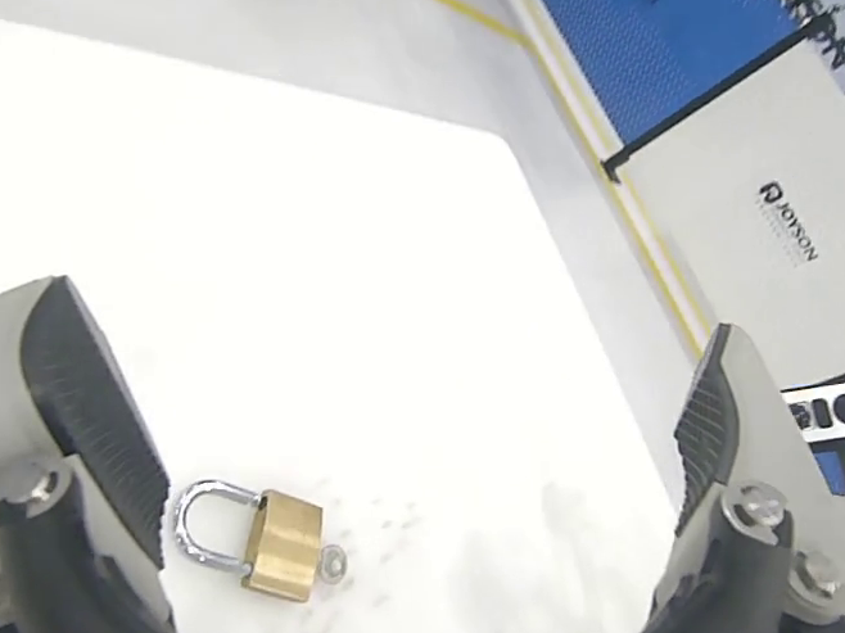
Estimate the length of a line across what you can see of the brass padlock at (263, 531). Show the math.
Physical size ≈ 4.3 cm
Edge pixels: (244, 585), (277, 492)
Size in pixels = √((277 − 244)² + (585 − 492)²) = 99 px
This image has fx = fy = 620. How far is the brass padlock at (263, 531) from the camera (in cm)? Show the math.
Distance from the camera = focal length × physical size ÷ size in pixels = 620 × 4.3 ÷ 99 = 26.9 cm
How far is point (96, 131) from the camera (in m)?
0.325
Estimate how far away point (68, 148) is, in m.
0.308
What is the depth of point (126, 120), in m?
0.342
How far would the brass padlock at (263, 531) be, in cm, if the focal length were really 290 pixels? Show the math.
Distance from the camera = focal length × physical size ÷ size in pixels = 290 × 4.3 ÷ 99 = 12.6 cm
